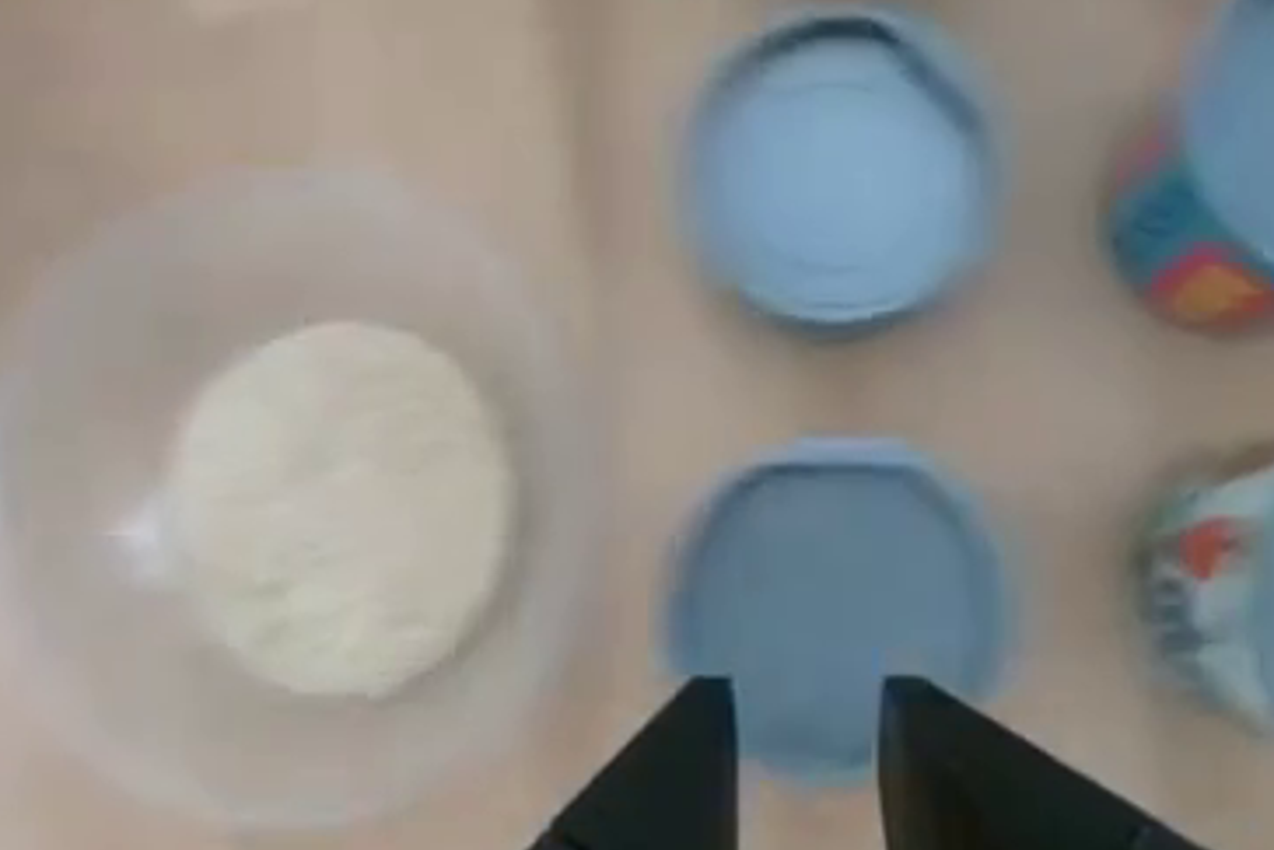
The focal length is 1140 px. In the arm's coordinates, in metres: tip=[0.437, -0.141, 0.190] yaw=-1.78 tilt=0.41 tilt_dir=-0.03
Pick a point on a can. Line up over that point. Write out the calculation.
Can: pixel (831, 603)
Spot straight below the gripper: (806, 678)
Gap right in the picture ~ 0.005 m
Gap up in the picture ~ 0.013 m
Picture right, in the arm's axes = (cos(yaw), sin(yaw)) = (cos(-1.78), sin(-1.78)) = (-0.208, -0.978)
Picture up, in the arm's axes = (-sin(yaw), cos(yaw)) = (0.978, -0.208)
Move = gap right * picture right + gap up * picture up = 0.005 * (-0.208, -0.978) + 0.013 * (0.978, -0.208) = (0.012, -0.008) m
Goal = tip + move = (0.437, -0.141) + (0.012, -0.008) = (0.449, -0.149) m
Distance to move = sqrt(0.012**2 + (-0.008)**2) = 0.014 m
Lined up before moving (within 0.02 m)? 0.014 < 0.02, so yes
